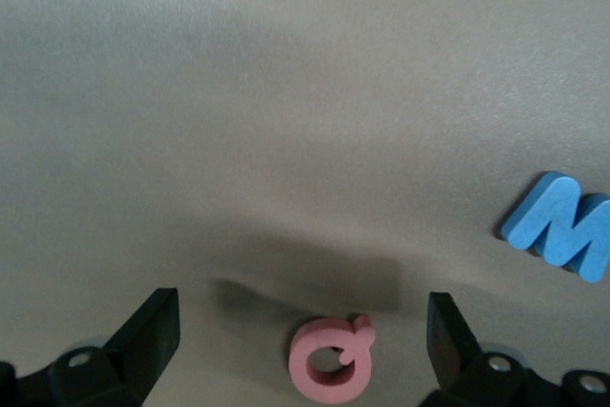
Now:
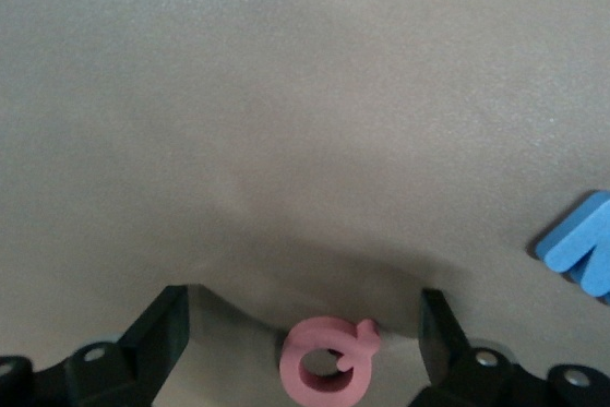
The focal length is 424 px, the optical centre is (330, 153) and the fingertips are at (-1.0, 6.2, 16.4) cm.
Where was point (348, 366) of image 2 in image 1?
[349, 360]
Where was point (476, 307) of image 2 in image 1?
[457, 291]
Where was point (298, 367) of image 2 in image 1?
[305, 365]
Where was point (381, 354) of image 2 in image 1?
[377, 343]
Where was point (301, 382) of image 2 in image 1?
[310, 379]
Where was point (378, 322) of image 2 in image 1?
[371, 315]
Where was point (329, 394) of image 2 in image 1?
[335, 387]
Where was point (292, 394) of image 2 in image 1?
[303, 390]
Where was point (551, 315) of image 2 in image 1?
[524, 288]
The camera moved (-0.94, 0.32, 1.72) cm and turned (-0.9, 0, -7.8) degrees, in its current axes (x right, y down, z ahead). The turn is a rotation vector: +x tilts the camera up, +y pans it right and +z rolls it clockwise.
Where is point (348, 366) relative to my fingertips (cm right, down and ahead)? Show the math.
Same point in image 1: (349, 360)
Lens distortion: small
Without the rotation = (349, 360) rotated by (0.9, 0, 7.8) degrees = (321, 352)
Shift in x = 321 - 348 = -27 px
Pixels from centre = 321 - 330 = -9 px
Depth = (focal length * move right - pixels from centre * move ahead) / shift = (424 * (-0.94) - (-9) * 1.72) / (-27) = (-398.56 - (-15.48)) / (-27) = -383.08 / (-27) = 14.2 cm
Right of the camera = (x - centre x) * depth / focal length = (348 - 330) * 14.2 / 424 = 0.6 cm
Down from the camera = (y - centre y) * depth / focal length = (366 - 153) * 14.2 / 424 = 7.1 cm
From the fingertips = (right, down, depth) - fingertips = (0.6, 7.1, 14.2) - (-1.0, 6.2, 16.4) = (1.6, 0.9, -2.2) cm
If I closed now, would that point be between the fingertips? yes
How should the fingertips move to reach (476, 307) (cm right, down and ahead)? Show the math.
Same point in image 1: (457, 291)
Lens distortion: small
Without the rotation = (457, 291) rotated by (0.9, 0, 7.8) degrees = (437, 300)
Shift in x = 437 - 476 = -39 px
Pixels from centre = 437 - 330 = 107 px
Depth = (focal length * move right - pixels from centre * move ahead) / shift = (424 * (-0.94) - 107 * 1.72) / (-39) = (-398.56 - 184.04) / (-39) = -582.6 / (-39) = 14.9 cm
Right of the camera = (x - centre x) * depth / focal length = (476 - 330) * 14.9 / 424 = 5.1 cm
Down from the camera = (y - centre y) * depth / focal length = (307 - 153) * 14.9 / 424 = 5.4 cm
From the fingertips = (right, down, depth) - fingertips = (5.1, 5.4, 14.9) - (-1.0, 6.2, 16.4) = (6.1, -0.8, -1.5) cm
If I closed now, would that point be between the fingertips? no
